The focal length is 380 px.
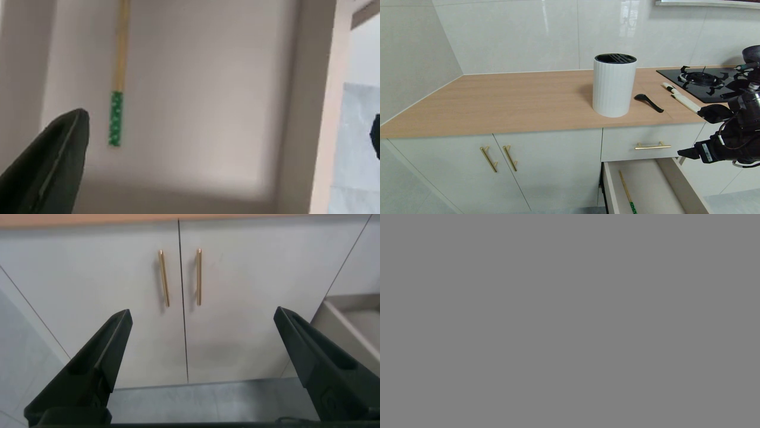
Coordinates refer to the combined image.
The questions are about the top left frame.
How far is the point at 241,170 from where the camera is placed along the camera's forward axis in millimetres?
497

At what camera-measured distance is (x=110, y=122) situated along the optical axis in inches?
19.57

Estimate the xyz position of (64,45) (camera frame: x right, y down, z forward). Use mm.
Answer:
(-157, -77, 493)

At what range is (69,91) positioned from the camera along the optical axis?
1.621 feet

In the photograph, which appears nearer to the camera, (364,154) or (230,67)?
(230,67)

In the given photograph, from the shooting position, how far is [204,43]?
0.49 metres

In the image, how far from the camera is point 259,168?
0.50 meters

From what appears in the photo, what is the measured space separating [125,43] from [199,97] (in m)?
0.12

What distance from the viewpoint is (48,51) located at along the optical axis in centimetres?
48.9

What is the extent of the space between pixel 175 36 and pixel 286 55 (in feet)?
0.47

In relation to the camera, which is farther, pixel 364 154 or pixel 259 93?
pixel 364 154

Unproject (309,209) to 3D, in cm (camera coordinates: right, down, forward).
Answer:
(11.9, 10.2, 37.0)

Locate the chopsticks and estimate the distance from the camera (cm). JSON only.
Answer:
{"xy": [119, 51], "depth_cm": 49.5}

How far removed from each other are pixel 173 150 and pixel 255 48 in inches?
6.62

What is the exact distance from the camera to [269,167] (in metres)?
0.49

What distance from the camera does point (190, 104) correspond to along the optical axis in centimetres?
49.7

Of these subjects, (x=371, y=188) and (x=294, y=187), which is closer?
(x=294, y=187)

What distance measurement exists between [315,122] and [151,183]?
22.5cm
